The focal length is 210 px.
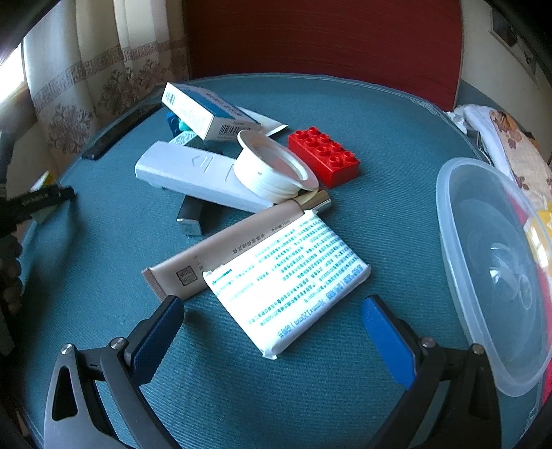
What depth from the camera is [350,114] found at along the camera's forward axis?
0.243m

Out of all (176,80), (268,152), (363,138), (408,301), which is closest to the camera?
(408,301)

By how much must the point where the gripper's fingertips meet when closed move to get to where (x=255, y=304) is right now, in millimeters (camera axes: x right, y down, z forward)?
(-9, -4, -31)

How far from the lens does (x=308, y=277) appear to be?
10.5cm

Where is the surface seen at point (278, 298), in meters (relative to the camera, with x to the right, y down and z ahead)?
(0.003, 0.029, 0.099)

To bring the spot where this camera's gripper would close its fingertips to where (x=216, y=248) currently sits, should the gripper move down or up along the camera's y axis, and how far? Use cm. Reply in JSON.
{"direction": "up", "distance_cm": 3.0}

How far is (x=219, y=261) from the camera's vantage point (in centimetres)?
11.8

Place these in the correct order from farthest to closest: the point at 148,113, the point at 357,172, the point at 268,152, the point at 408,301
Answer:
the point at 148,113 > the point at 357,172 > the point at 268,152 > the point at 408,301

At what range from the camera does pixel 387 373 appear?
0.282ft

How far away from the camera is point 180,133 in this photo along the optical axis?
222 millimetres

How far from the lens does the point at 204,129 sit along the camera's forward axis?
15.5 centimetres

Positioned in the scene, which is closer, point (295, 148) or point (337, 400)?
point (337, 400)

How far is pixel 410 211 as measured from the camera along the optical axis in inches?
5.79

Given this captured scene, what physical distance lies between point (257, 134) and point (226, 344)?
148 millimetres

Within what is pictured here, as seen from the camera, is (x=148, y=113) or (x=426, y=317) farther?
(x=148, y=113)

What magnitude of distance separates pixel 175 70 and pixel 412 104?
99.0 cm

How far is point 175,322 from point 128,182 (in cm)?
17.0

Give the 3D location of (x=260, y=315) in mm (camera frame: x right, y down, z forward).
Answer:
(-6, 37, 95)

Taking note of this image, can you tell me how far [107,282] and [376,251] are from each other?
0.195m

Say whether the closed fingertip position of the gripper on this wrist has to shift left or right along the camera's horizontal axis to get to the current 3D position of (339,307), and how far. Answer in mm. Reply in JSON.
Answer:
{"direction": "right", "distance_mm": 37}

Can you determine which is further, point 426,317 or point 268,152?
point 268,152

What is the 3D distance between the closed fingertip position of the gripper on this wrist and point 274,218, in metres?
0.048

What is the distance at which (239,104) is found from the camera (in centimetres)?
26.8

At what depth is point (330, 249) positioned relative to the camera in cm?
11.4

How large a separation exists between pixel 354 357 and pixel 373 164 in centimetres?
16.8

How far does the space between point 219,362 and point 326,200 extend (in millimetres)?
123

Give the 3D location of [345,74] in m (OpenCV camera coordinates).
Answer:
(0.395, -0.873, 0.846)
